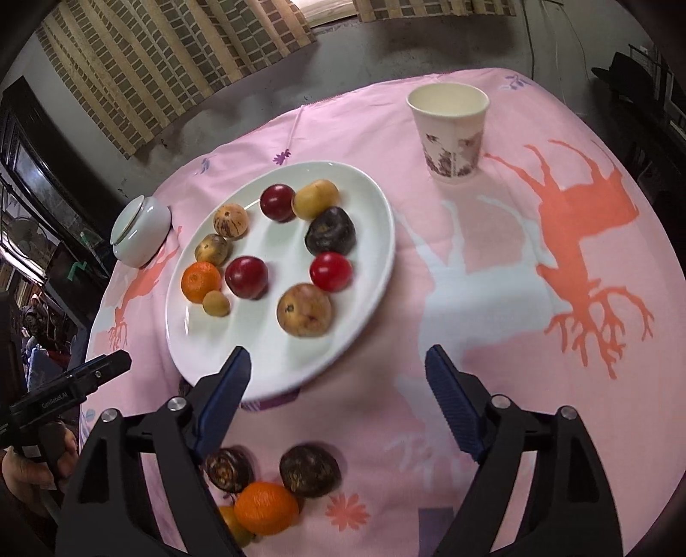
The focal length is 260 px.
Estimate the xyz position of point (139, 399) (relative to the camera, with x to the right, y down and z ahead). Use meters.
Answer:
(-0.268, 0.159, 0.248)

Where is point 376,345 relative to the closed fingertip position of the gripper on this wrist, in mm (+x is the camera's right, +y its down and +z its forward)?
(25, 12, 59)

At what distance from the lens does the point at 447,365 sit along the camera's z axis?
0.09 m

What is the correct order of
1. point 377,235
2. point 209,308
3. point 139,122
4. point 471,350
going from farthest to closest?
point 139,122 → point 209,308 → point 377,235 → point 471,350

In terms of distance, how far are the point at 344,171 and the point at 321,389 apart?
204 mm

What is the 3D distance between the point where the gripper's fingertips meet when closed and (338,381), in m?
0.07

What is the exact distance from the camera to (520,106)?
235mm

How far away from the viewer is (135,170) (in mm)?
942

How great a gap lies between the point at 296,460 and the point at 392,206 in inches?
9.07

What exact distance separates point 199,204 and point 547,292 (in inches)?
18.76

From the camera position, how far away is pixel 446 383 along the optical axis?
87 millimetres

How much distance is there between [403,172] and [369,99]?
8.01 inches

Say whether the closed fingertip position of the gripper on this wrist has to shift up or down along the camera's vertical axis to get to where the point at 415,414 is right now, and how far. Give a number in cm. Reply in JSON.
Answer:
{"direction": "down", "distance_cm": 5.3}

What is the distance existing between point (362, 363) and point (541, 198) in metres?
0.21

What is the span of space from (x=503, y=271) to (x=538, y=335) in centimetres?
5.6

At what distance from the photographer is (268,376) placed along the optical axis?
195mm

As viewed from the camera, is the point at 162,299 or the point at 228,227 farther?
the point at 162,299

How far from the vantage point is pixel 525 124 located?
220mm

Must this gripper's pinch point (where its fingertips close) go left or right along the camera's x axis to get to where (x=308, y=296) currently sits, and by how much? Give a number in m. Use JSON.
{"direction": "left", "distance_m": 0.023}

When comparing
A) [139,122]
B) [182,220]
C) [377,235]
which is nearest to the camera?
[377,235]

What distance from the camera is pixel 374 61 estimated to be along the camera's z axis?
650 mm

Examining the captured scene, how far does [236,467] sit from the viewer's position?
0.513ft

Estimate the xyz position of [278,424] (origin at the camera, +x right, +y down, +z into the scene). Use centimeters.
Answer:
(-4.9, 11.4, 18.3)

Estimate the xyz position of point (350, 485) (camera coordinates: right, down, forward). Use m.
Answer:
(0.008, 0.144, 0.144)

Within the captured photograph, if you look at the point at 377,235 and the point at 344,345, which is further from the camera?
the point at 377,235

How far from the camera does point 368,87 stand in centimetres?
37.5

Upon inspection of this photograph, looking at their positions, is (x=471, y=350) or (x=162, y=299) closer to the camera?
(x=471, y=350)
